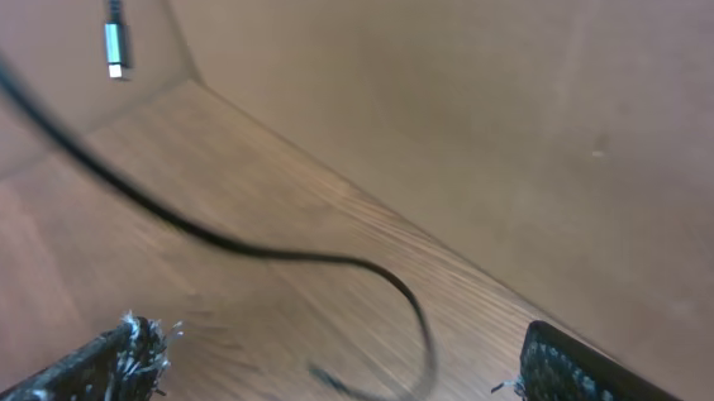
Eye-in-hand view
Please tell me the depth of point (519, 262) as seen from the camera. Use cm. Roughly 43.7cm from the viewpoint.
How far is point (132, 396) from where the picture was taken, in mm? Depth: 84mm.
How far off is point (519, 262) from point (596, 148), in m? Close to 0.174m.
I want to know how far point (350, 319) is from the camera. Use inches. It's 18.6in away.
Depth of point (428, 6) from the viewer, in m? Its depth is about 0.325m.
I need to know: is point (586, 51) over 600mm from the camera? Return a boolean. False
